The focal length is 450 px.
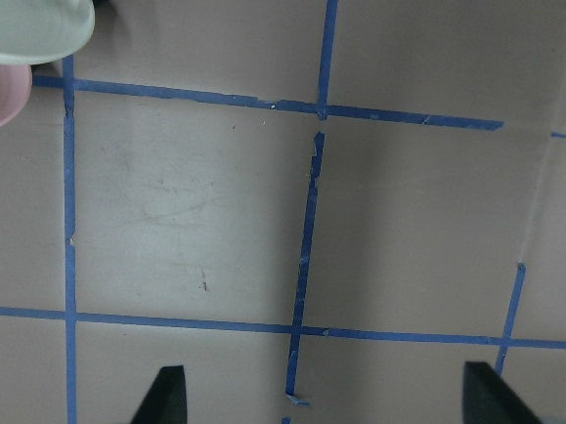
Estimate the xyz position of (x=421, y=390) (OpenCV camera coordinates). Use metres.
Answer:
(0.162, 0.208, 0.526)

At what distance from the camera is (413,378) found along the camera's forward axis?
0.522 metres

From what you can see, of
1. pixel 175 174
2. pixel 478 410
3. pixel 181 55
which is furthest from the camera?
pixel 175 174

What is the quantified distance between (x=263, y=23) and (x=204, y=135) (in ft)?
0.384

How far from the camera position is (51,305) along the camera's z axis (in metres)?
0.477

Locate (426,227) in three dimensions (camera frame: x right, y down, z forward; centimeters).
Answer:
(15.1, 1.6, 47.4)

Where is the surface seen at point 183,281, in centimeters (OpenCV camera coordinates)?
(-10.5, 7.4, 47.8)

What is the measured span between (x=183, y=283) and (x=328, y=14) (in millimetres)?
304

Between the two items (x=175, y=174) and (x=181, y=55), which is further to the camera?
(x=175, y=174)

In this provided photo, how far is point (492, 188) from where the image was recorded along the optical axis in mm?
465

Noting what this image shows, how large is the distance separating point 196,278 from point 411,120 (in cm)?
27.2

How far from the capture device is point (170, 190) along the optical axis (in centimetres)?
45.2

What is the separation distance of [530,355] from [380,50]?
1.266ft

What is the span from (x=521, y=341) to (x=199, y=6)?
495 millimetres

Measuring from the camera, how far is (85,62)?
1.368 feet

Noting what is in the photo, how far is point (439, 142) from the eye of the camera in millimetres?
451

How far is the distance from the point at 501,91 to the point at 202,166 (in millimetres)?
303

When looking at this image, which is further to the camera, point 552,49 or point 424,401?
point 424,401

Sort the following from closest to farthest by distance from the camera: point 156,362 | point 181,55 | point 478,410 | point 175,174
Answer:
point 478,410, point 181,55, point 175,174, point 156,362

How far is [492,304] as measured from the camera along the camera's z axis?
50.1 centimetres

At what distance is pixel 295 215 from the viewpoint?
465mm

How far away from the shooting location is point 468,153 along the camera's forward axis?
456mm

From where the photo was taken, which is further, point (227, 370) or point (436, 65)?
point (227, 370)
